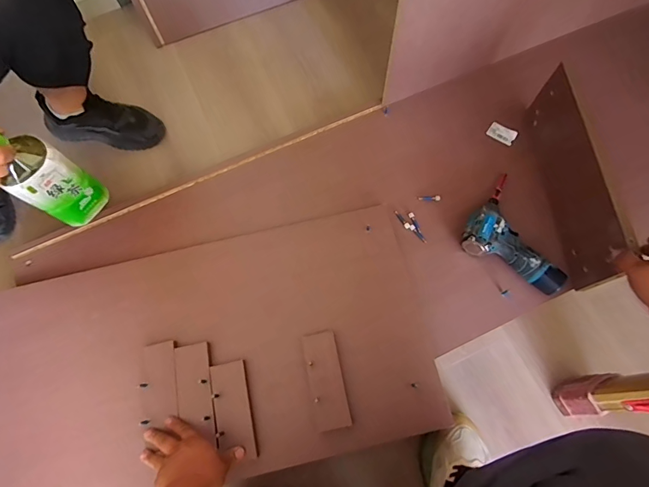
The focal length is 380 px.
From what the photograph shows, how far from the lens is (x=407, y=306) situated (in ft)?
2.437

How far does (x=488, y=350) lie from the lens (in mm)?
809

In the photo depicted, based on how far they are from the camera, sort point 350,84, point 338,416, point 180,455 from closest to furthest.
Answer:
point 180,455
point 338,416
point 350,84

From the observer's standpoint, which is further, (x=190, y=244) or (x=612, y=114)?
(x=612, y=114)

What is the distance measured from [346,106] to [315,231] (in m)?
0.426

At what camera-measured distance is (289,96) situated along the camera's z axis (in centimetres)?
107.2

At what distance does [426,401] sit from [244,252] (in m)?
0.445

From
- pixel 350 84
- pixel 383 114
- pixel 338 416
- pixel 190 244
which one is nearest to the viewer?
pixel 338 416

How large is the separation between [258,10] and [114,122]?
0.574 meters

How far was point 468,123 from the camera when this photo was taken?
89.7 cm

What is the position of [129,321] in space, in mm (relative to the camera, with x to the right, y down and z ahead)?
(-380, 152, 740)

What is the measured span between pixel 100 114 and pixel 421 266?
86.8cm

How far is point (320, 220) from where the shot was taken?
800 millimetres

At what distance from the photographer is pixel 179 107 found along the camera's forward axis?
1.063m

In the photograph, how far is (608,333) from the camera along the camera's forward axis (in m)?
0.821

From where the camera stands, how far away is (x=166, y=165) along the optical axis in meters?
0.979

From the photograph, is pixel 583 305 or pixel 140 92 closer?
pixel 583 305

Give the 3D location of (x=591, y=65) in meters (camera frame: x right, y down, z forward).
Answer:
(0.765, -0.511, 1.090)

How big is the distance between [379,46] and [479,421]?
98.9cm

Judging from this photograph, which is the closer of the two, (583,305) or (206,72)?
(583,305)

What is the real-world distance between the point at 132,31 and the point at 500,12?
106.7cm

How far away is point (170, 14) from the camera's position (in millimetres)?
1101

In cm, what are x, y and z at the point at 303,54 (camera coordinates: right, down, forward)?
(-6.3, -55.9, 112.8)
